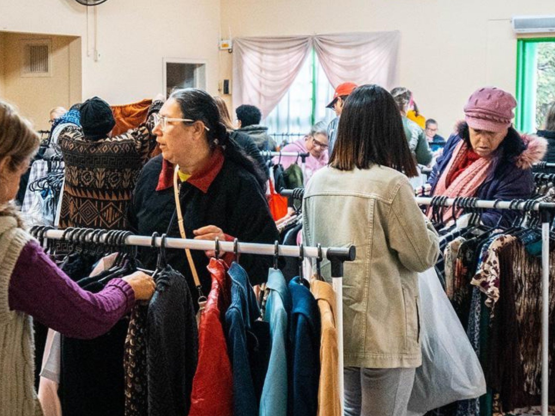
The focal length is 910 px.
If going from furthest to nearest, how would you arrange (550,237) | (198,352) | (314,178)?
(550,237) > (314,178) > (198,352)

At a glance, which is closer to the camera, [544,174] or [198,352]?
[198,352]

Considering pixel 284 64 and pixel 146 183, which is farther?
pixel 284 64

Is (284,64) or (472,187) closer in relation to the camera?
(472,187)

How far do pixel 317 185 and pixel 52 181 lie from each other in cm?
206

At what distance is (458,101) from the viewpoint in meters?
10.2

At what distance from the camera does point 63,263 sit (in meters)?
2.43

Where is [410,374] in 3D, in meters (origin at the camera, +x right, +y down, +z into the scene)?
(0.39, 0.49, 2.71)

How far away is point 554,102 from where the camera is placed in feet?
17.6

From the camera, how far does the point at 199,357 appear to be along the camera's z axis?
2078 millimetres

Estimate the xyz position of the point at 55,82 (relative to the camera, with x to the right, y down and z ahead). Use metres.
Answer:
(-2.55, -1.44, 10.30)

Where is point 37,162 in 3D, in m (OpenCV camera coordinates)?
(-1.28, -0.24, 4.77)

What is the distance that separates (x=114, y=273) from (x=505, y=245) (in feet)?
4.97

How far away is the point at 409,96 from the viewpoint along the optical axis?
19.0ft

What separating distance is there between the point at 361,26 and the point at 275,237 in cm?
832

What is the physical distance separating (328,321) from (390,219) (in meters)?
0.57

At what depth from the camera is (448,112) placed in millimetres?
10242

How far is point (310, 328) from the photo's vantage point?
7.04 feet

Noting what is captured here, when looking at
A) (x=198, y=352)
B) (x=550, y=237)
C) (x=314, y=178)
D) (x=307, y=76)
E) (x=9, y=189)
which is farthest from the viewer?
(x=307, y=76)

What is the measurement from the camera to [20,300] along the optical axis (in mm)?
1793

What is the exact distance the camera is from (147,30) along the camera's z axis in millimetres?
10805

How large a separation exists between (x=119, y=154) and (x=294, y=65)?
26.9 feet

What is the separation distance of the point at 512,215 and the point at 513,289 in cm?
37
